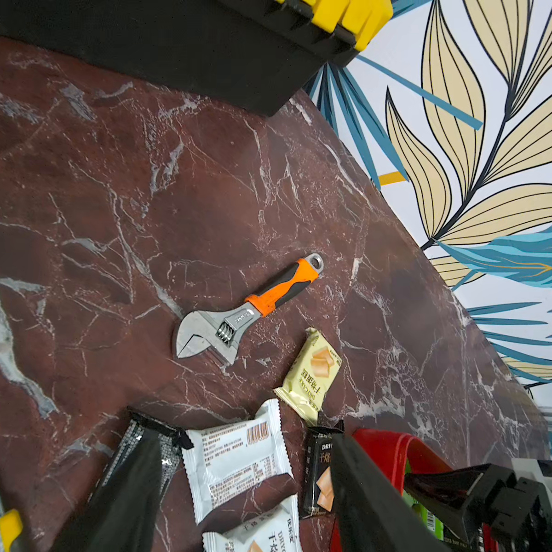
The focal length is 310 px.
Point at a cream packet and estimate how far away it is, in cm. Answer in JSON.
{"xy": [312, 374], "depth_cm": 30.4}
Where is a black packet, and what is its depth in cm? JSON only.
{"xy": [318, 458], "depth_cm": 28.0}
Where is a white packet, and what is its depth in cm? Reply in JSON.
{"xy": [238, 455], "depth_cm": 24.0}
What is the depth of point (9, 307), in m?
0.194
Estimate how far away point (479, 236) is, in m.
0.510
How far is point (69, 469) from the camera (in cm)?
19.1
